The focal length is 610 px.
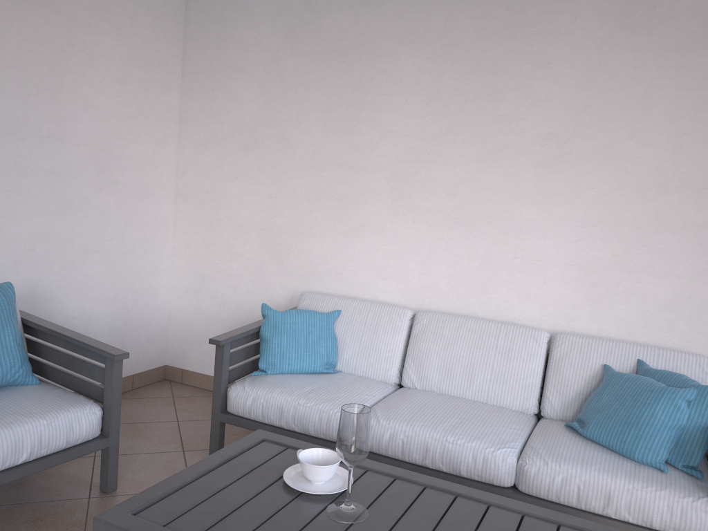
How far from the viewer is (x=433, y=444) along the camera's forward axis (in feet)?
7.97

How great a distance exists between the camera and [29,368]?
2525 millimetres

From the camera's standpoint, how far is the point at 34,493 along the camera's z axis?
97.7 inches

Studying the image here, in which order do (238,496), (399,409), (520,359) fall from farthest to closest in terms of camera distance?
(520,359) > (399,409) > (238,496)

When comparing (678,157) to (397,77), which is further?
(397,77)

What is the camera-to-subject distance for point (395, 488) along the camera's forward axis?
1777mm

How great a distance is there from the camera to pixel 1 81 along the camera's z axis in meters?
2.81

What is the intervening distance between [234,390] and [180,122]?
74.7 inches

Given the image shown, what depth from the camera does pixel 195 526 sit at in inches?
58.6

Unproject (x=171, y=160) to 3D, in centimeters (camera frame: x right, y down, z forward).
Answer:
(-115, -67, 387)

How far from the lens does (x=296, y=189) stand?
3.56 meters

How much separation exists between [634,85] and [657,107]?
5.6 inches

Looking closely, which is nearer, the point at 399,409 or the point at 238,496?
the point at 238,496

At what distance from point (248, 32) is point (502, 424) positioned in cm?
262

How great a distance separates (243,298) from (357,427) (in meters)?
2.33

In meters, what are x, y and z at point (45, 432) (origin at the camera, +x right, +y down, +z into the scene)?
(-1.13, 0.61, 2.25)

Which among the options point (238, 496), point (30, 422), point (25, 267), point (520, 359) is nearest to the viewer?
point (238, 496)

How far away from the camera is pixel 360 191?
339 cm

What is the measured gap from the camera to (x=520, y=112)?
3.00 metres

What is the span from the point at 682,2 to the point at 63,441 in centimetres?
314

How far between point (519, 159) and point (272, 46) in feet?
5.23

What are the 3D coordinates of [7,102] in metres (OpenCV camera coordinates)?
(-1.61, -0.76, 2.85)

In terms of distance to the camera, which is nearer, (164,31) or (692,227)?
(692,227)
